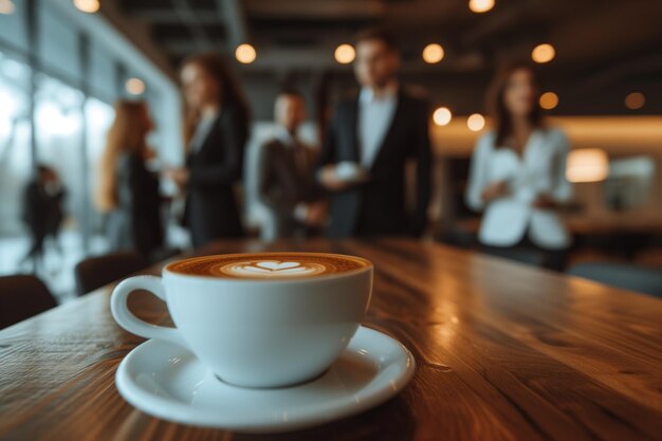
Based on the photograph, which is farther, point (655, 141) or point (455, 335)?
point (655, 141)

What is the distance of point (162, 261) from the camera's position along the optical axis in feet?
4.41

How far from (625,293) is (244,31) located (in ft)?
16.4

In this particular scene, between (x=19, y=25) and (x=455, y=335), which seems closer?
(x=455, y=335)

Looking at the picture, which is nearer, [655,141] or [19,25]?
[19,25]

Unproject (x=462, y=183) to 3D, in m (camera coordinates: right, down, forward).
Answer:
(2.12, -0.60, 6.96)

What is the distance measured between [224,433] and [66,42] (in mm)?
5544

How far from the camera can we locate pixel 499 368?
1.27ft

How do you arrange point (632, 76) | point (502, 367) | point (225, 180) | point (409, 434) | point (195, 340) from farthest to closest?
point (632, 76)
point (225, 180)
point (502, 367)
point (195, 340)
point (409, 434)

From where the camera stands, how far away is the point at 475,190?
2.25m

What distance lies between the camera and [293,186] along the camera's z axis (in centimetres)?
281

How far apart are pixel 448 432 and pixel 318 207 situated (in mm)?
2269

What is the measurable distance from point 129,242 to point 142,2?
3.33 metres

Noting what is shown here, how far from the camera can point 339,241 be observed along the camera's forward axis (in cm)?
164

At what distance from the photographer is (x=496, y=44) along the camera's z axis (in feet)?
19.1

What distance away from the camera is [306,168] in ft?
10.2

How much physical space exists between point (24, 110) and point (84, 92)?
4.34 ft

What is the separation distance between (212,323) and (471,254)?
1069mm

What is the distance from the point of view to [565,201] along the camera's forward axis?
1984 millimetres

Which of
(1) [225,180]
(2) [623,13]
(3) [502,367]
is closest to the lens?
(3) [502,367]

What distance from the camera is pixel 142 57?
523 cm

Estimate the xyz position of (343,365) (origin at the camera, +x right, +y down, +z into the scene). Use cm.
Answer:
(1, 12, 37)

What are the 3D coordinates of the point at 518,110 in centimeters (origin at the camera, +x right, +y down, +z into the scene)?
(91, -53, 209)
